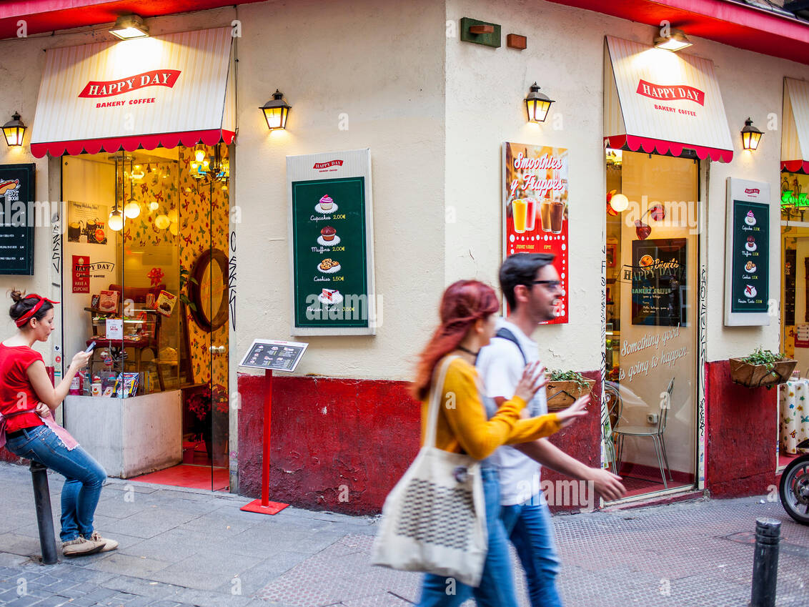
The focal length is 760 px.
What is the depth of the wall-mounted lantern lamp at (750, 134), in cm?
852.3
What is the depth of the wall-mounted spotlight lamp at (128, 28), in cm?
768.4
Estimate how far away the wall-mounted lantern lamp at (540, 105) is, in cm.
703.1
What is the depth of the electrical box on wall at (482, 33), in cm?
675.0
